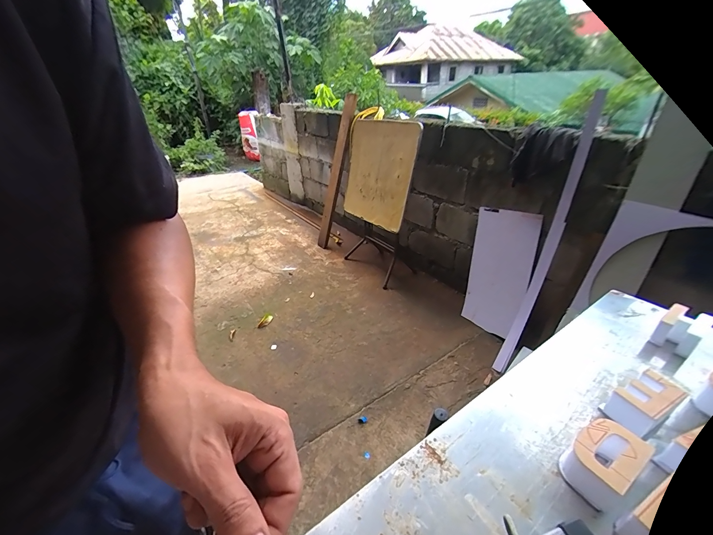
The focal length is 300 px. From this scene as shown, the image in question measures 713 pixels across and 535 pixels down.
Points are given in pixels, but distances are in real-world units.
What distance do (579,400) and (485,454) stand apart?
7.06 inches

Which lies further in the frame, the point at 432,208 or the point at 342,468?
the point at 432,208

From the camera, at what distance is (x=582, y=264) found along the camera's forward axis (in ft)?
4.49

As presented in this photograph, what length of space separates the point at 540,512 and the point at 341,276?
6.656 feet

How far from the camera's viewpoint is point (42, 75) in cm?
16.6

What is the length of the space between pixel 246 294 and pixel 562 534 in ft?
6.88

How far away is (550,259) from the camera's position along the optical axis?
1.47 m

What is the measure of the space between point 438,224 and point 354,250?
900 mm

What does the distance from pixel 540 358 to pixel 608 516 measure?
0.735 ft

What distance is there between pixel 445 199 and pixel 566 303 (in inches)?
35.72

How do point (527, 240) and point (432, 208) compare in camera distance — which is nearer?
point (527, 240)

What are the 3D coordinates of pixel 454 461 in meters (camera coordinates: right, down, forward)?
(0.120, 0.237, 0.373)

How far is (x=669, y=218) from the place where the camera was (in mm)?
1041

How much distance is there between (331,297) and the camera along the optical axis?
80.46 inches

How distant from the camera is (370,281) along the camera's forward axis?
2.16m

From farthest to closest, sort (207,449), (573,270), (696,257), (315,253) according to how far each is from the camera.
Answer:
(315,253)
(573,270)
(696,257)
(207,449)

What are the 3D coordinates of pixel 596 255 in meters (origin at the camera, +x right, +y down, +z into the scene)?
(1.021, -0.052, 1.296)

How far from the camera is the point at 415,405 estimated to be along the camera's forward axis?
130.6 cm

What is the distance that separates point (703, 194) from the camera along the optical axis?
36.91 inches

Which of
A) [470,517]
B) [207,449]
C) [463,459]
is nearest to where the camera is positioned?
[207,449]

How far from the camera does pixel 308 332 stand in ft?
5.62

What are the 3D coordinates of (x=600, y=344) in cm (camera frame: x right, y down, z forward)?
(43.2, 13.6, 54.0)

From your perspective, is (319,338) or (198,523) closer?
(198,523)
